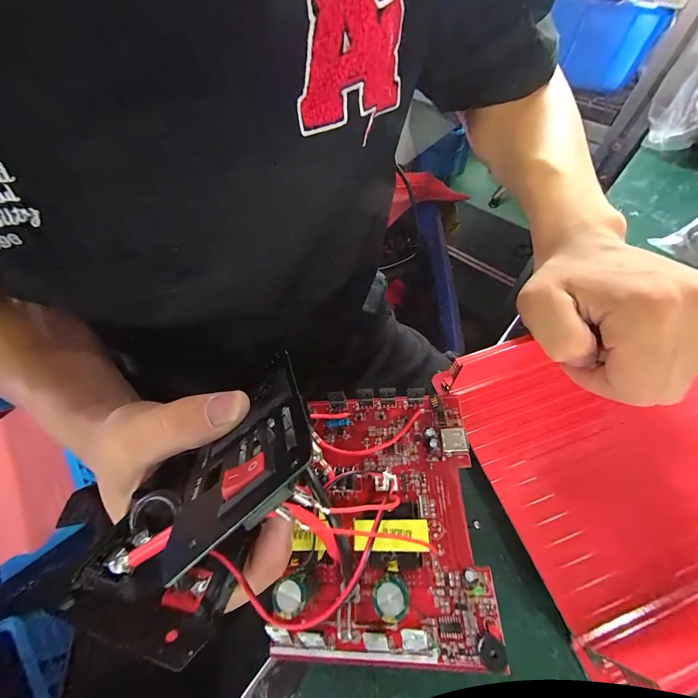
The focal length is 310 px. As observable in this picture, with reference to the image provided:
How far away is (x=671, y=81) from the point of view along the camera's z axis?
35.1 cm

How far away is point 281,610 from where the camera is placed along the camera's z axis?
0.453 ft

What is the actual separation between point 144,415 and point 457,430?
163 mm

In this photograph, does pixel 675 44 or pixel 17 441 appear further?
pixel 17 441

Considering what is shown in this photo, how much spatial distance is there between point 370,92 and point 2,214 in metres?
0.197

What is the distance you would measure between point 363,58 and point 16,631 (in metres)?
0.861

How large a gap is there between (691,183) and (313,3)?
410mm

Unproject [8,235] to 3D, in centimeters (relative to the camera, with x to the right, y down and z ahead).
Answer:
(-17.1, -5.7, 15.6)

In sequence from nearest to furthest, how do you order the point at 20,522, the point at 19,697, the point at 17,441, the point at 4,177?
the point at 4,177, the point at 19,697, the point at 20,522, the point at 17,441

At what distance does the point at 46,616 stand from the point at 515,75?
0.965 m

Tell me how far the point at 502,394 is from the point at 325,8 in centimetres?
24.8

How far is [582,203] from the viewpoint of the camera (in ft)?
0.681

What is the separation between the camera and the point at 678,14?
13.26 inches

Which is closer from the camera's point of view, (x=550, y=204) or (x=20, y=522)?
(x=550, y=204)

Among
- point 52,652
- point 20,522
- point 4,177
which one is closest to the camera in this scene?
point 4,177

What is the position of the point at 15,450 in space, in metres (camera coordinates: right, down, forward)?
(-0.857, 0.260, 0.799)

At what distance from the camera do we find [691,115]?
0.334 meters

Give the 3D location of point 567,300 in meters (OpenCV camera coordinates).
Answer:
(0.115, -0.025, 0.163)

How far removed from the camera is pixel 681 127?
343 mm

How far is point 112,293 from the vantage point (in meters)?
0.279

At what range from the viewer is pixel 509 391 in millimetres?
234

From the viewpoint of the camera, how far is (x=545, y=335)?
16.5 centimetres

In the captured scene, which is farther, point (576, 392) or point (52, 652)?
point (52, 652)
